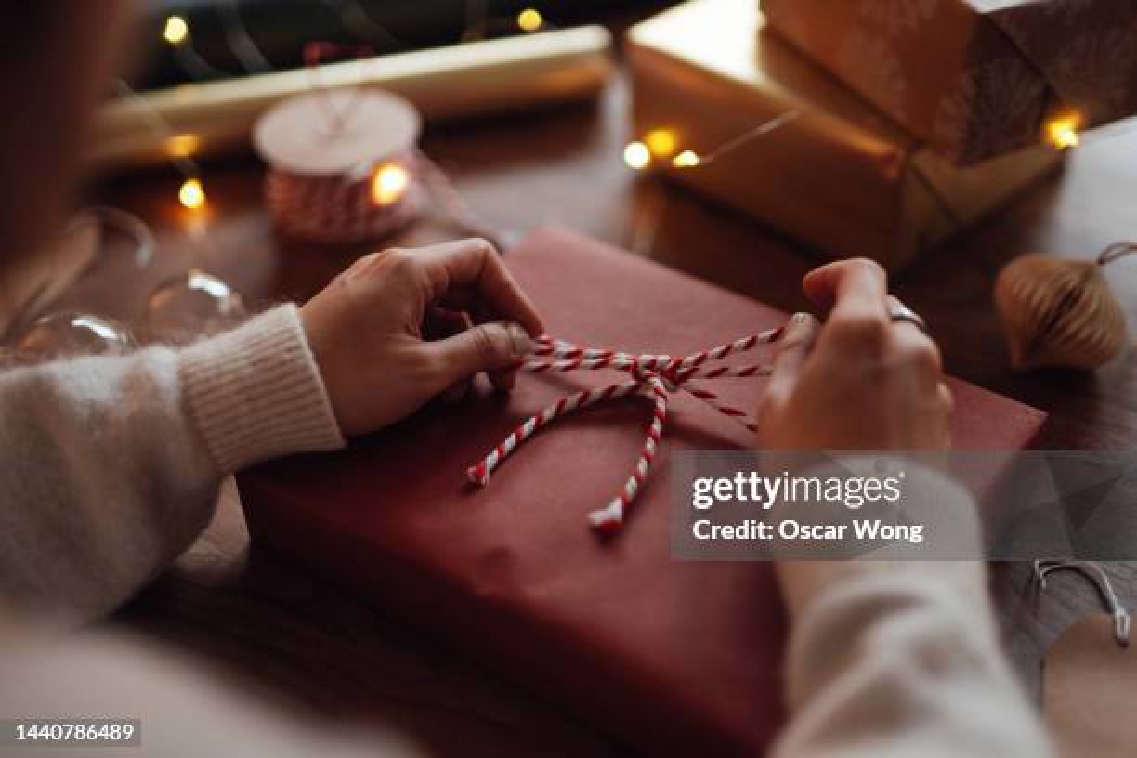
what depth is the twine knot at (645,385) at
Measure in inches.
29.0 in
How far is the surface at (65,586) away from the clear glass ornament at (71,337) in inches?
6.5 in
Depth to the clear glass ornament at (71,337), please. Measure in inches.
31.9 in
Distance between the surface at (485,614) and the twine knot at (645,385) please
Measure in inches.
5.2 in
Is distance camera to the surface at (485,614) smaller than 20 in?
no
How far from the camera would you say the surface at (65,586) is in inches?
27.1 in
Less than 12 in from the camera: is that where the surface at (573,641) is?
no
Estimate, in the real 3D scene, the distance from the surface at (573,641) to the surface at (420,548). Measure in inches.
3.0 in
